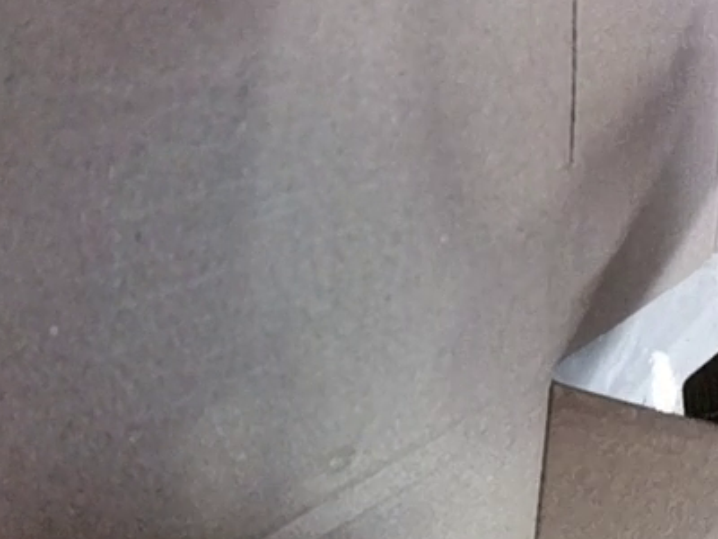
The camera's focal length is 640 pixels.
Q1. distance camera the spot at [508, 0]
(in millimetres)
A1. Its depth is about 76 mm.

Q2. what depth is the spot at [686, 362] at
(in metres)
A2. That's 0.145 m.

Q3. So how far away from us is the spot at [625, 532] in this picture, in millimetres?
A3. I'd say 104 mm.

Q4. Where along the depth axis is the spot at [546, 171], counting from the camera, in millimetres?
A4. It's roughly 89 mm from the lens.

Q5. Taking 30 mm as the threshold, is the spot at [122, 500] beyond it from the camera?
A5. Yes.

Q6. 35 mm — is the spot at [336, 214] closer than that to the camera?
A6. No.

